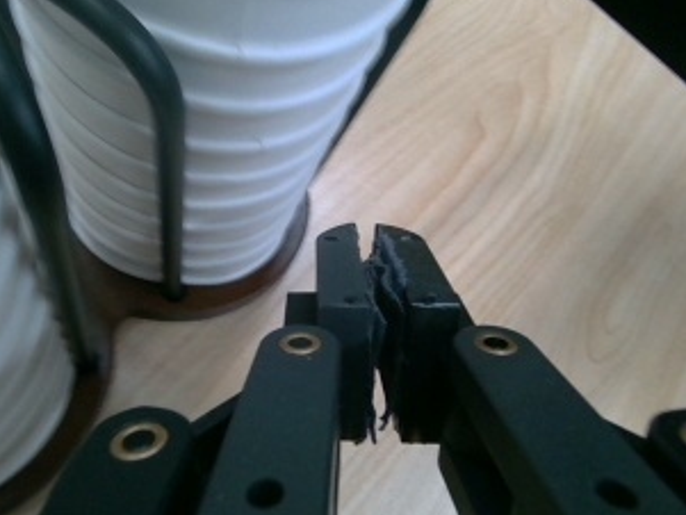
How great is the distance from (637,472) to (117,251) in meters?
0.15

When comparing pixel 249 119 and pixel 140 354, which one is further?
pixel 140 354

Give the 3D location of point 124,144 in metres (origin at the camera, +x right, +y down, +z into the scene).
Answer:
(-0.051, -0.026, 0.112)

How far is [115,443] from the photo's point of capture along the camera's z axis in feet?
0.18

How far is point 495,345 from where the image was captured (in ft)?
0.24

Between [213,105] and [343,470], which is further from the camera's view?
[343,470]

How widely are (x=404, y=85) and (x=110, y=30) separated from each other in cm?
23.0

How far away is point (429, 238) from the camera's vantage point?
0.805 feet

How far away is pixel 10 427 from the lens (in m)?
0.12

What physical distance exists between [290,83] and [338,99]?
2.3cm

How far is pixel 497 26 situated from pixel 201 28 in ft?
1.04

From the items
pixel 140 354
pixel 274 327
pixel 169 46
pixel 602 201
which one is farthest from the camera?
pixel 602 201

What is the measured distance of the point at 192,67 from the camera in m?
0.09

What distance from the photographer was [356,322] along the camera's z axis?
7.9 cm

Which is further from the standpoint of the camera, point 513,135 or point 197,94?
point 513,135

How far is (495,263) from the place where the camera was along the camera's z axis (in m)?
0.25

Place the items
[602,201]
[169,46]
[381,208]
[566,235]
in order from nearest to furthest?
[169,46] → [381,208] → [566,235] → [602,201]

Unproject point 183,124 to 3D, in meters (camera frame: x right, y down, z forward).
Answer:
(-0.031, -0.026, 0.094)

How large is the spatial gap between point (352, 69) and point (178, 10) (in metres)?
0.04

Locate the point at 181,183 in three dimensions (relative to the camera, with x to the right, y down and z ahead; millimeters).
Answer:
(-37, -17, 111)

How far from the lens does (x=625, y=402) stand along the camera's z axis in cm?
24.6

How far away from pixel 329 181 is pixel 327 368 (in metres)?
0.18

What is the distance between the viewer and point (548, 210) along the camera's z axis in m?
0.28
